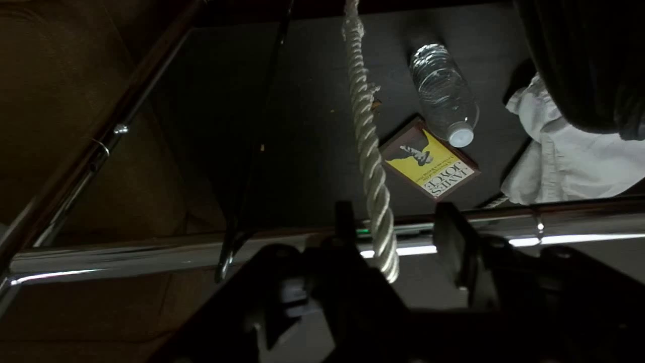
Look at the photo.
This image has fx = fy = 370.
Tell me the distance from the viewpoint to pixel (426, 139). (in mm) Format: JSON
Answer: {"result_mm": 646}
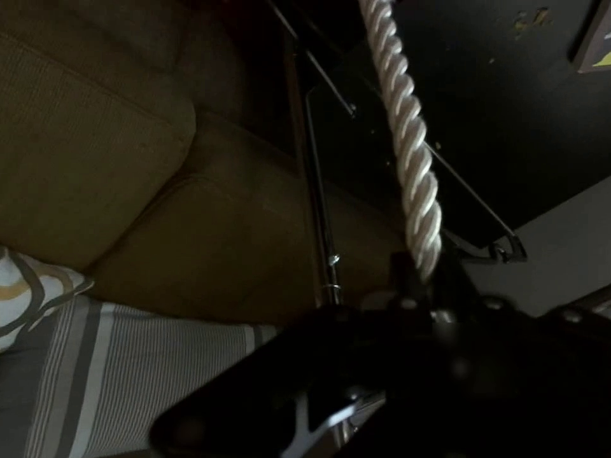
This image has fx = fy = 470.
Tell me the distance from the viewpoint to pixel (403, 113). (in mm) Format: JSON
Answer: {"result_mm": 178}
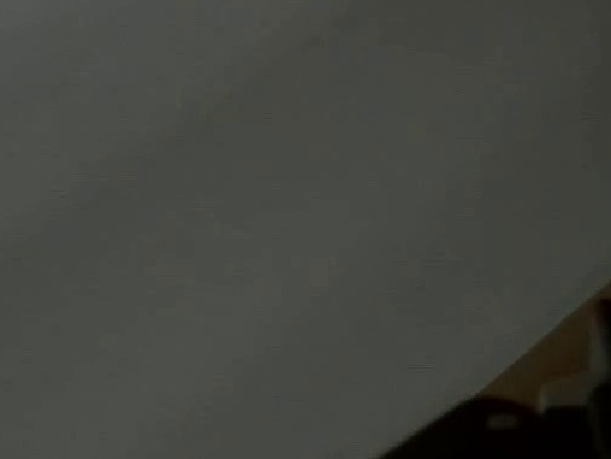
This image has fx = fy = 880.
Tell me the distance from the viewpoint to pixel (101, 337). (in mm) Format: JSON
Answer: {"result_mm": 1421}
